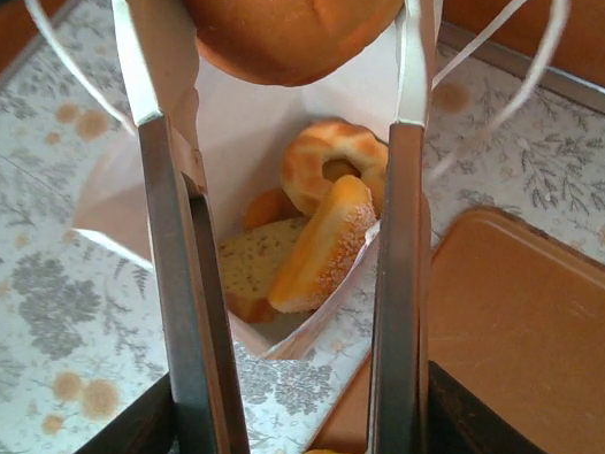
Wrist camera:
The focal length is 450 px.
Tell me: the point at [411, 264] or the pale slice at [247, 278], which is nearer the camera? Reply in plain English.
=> I'd say the point at [411, 264].
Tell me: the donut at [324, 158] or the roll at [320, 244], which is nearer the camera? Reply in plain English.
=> I'd say the roll.
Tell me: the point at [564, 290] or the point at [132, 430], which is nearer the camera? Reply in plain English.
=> I'd say the point at [132, 430].
